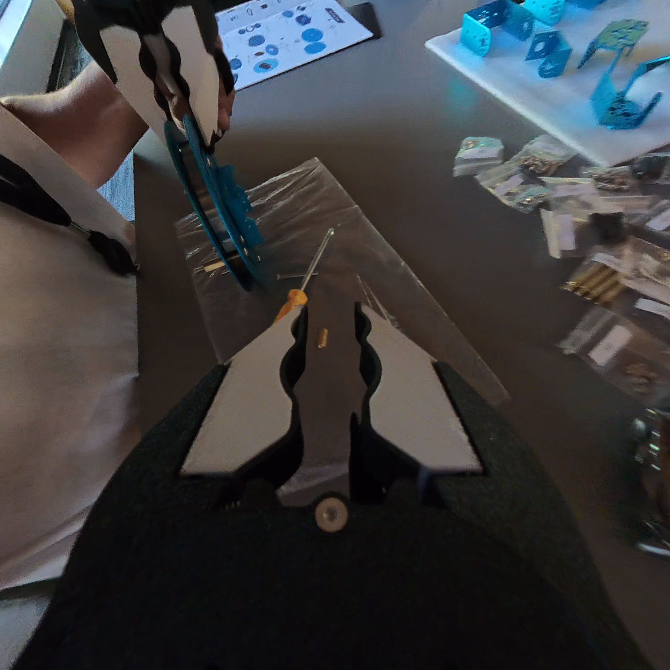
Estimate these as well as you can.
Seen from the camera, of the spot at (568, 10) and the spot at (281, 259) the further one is the spot at (568, 10).
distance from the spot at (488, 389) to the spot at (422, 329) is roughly 6.0 centimetres
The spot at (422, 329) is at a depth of 21.4 centimetres.
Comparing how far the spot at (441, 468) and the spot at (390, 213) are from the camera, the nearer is the spot at (441, 468).
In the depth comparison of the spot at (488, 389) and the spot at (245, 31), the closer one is the spot at (488, 389).
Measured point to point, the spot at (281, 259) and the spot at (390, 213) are 11.3 centimetres apart.
